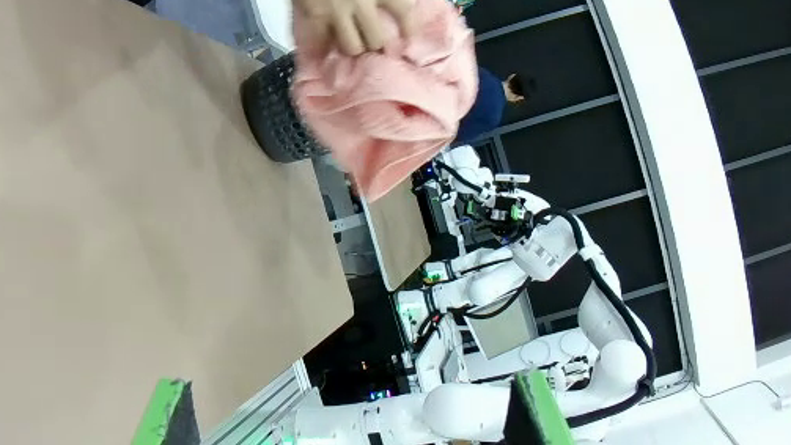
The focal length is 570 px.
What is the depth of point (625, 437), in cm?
411.5
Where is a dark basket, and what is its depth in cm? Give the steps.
Position in the image: (282, 134)
Endpoints: (263, 68), (295, 161)
Apparent size = sqrt((295 - 263)^2 + (161 - 68)^2) = 98 px
Real size: about 19.2 cm
Depth = focal length * real size / apparent size = 570 * 19.2 / 98 = 111.7 cm
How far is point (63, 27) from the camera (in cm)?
58.2
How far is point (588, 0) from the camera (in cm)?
439.6
